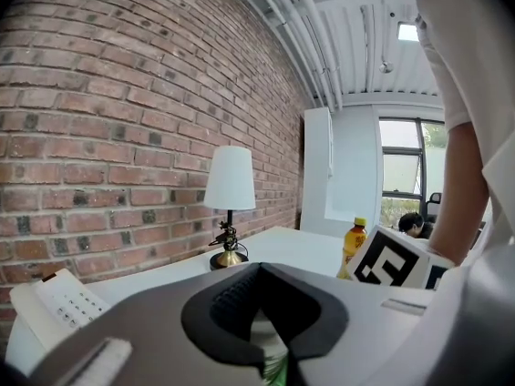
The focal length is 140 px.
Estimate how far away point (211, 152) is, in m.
0.523
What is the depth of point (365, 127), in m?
2.081
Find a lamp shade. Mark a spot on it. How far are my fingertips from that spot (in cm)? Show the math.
Where the fingertips would meet: pixel (270, 260), depth ≈ 11.0 cm
Lamp shade: pixel (230, 185), depth ≈ 35.7 cm
Forward = object depth - fingertip depth = 35.7 - 11.0 = 24.7 cm
Right of the fingertips ≈ -9.1 cm
Down from the fingertips ≈ -8.6 cm
Distance = √(forward² + right² + down²) = √(24.7² + (-9.1)² + (-8.6)²) = 27.7 cm
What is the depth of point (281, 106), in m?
1.035
